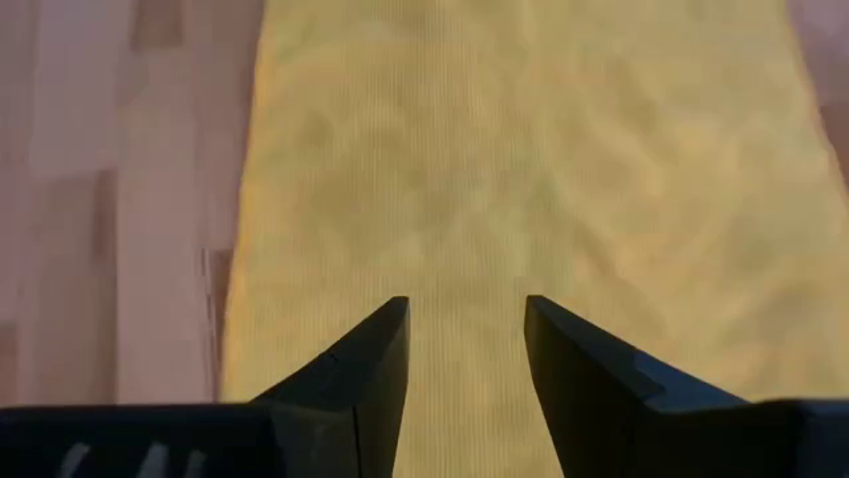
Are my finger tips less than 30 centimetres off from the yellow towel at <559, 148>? Yes
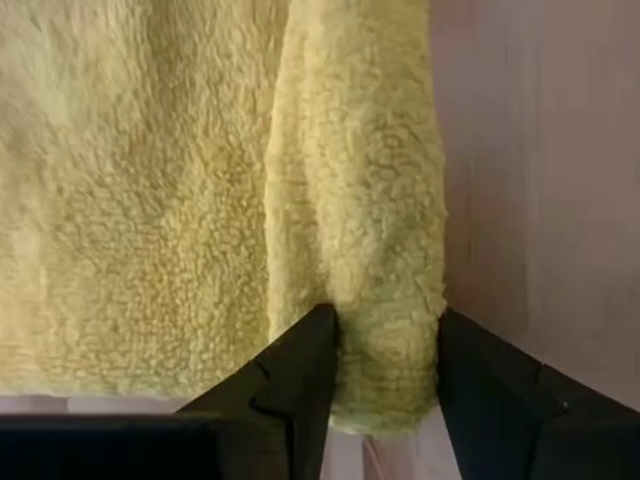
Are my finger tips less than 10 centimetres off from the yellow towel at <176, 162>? Yes
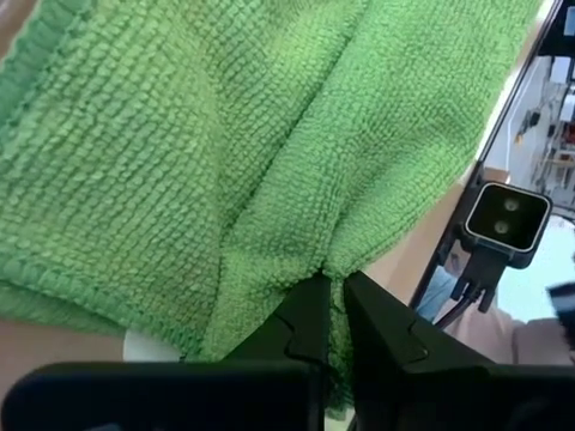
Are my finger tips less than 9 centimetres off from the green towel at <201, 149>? Yes
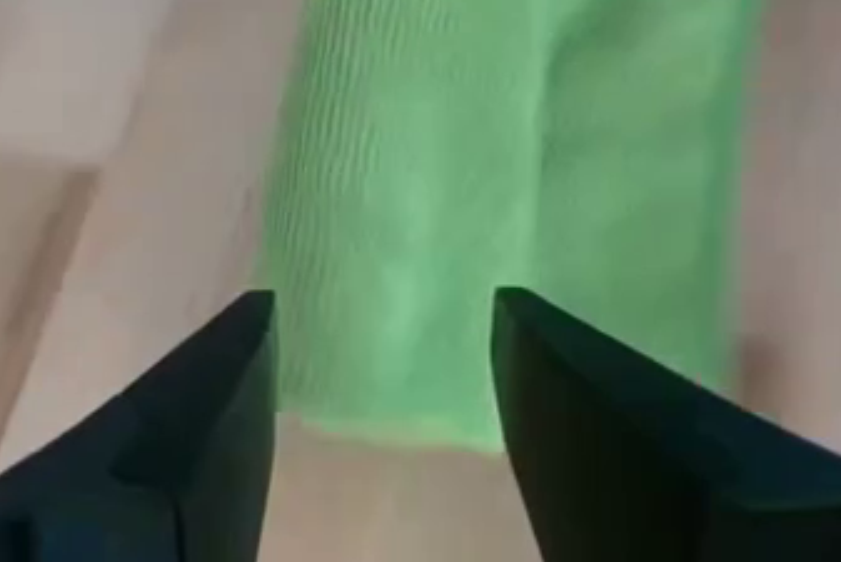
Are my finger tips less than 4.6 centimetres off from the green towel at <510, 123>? No
